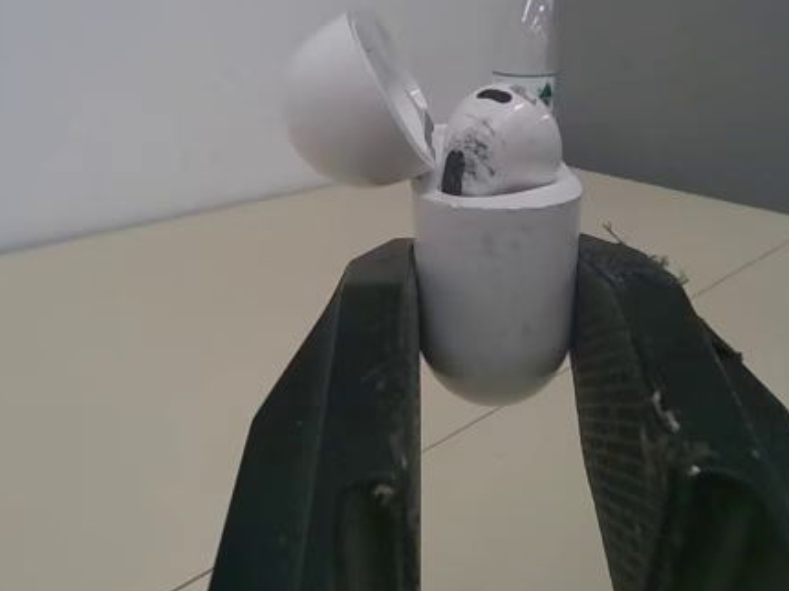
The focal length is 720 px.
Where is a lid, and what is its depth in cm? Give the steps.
Position in the image: (357, 118)
Opposite edges: (314, 33), (388, 182)
Size in pixels = √((388 - 314)² + (182 - 33)²) = 166 px
Actual size ≈ 1.9 cm
Depth = focal length · actual size / size in pixels = 720 · 1.9 / 166 = 8.2 cm
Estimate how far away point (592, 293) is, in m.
0.083
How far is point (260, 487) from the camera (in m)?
0.061
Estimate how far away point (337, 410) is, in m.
0.064
